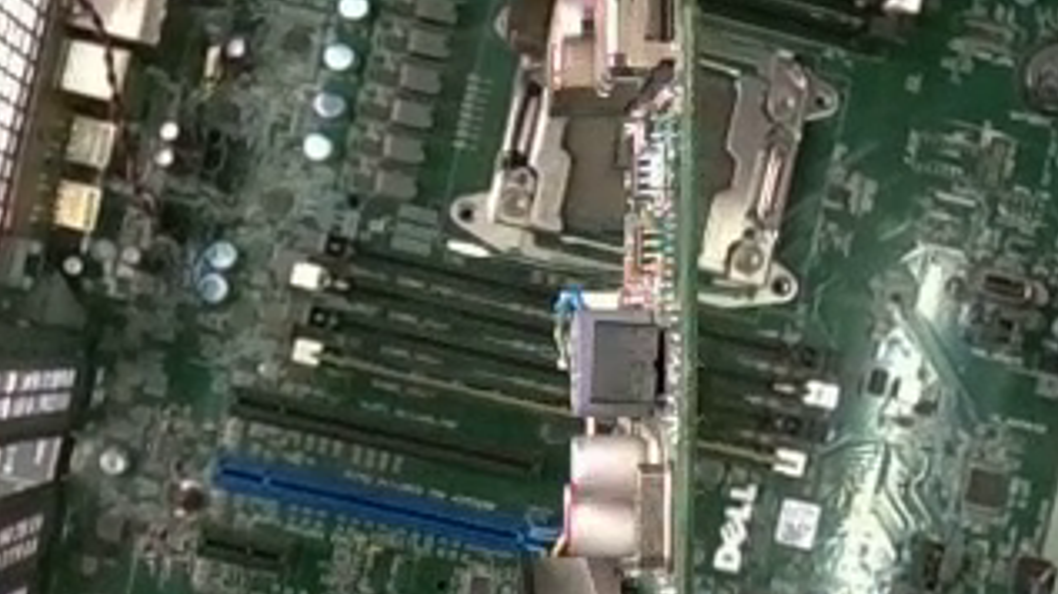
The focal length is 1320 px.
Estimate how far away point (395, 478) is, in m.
0.378
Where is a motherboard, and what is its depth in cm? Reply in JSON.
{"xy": [328, 221], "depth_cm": 37.7}
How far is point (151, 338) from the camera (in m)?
0.376
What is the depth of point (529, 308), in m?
0.380
